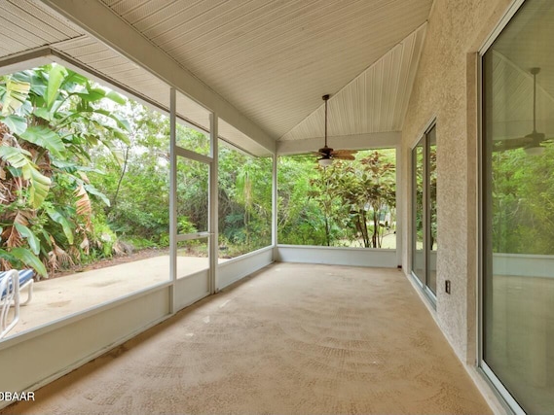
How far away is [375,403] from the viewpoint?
6.00 ft

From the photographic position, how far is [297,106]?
529cm

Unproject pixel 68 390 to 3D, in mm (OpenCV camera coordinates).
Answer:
(-1488, 1305, 1920)

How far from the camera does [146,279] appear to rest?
12.7 ft

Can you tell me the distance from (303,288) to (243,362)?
7.92 ft

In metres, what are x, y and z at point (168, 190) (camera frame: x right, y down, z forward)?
(-1.38, -0.22, 3.47)

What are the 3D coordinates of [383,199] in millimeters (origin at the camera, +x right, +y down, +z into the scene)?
(2493, -183, 6607)

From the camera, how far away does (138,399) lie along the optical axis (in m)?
1.82

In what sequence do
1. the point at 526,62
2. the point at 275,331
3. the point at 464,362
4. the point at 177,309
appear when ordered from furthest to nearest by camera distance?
the point at 177,309
the point at 275,331
the point at 464,362
the point at 526,62

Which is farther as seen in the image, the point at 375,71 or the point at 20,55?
the point at 375,71

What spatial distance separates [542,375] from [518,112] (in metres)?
1.41

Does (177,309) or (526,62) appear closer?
(526,62)

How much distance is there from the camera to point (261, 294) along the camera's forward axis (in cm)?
423

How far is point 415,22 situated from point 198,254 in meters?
4.13

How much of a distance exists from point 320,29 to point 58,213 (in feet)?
13.8

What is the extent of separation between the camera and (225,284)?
4.72 m

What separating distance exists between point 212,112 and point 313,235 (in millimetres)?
4093

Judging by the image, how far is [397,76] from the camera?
4.55 meters

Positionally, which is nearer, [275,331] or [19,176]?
[275,331]

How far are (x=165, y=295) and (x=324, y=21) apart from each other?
359 centimetres

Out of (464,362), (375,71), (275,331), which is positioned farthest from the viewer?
(375,71)

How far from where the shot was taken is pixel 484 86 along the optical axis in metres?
2.10

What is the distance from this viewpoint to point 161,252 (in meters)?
3.82
